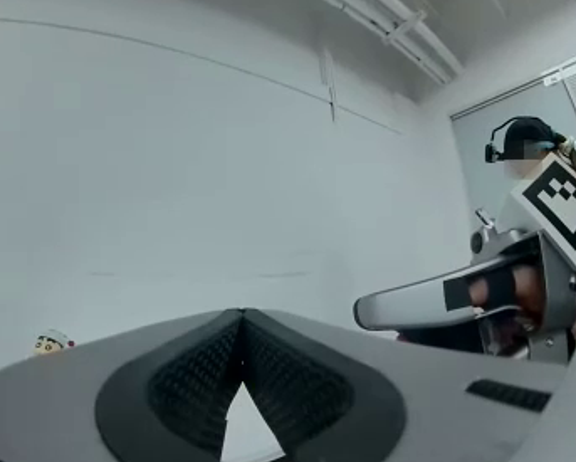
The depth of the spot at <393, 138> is 182.8 centimetres.
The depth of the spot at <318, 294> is 130.9 centimetres.
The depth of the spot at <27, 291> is 61.1 centimetres.
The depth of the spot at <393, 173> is 177.0 centimetres.
